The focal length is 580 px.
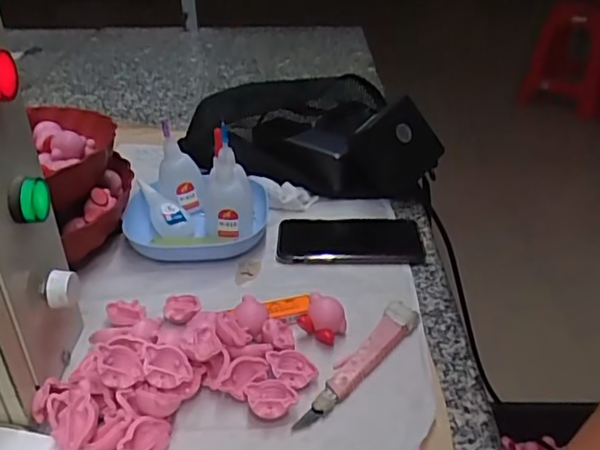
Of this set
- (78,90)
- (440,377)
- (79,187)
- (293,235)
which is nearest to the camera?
(440,377)

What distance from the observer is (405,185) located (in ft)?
2.094

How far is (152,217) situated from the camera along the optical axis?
58.5 centimetres

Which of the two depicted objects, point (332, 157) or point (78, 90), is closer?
point (332, 157)

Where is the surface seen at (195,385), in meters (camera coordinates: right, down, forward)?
(-0.072, 0.110, 0.398)

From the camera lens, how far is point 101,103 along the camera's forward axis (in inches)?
37.62

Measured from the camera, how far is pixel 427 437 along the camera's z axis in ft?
1.224

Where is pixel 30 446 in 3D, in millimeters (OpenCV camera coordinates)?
(-168, 138, 363)

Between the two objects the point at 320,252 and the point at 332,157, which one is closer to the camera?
the point at 320,252

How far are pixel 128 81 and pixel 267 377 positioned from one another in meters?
0.800

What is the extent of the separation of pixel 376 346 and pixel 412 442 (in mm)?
82

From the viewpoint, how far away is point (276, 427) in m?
0.385

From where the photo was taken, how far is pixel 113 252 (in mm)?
559

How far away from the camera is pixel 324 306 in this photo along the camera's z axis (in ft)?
1.493

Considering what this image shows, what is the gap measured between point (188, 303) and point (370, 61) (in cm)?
75.6

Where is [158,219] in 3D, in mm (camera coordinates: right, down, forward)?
(-140, -5, 577)

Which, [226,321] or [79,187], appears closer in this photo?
[226,321]

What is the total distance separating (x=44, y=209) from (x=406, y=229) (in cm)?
34.2

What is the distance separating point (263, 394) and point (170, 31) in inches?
47.00

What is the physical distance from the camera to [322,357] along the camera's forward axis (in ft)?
1.438

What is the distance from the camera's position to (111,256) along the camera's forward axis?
1.821ft

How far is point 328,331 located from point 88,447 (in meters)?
0.182

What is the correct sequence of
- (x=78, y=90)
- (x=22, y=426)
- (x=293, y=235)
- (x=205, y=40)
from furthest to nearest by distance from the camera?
1. (x=205, y=40)
2. (x=78, y=90)
3. (x=293, y=235)
4. (x=22, y=426)
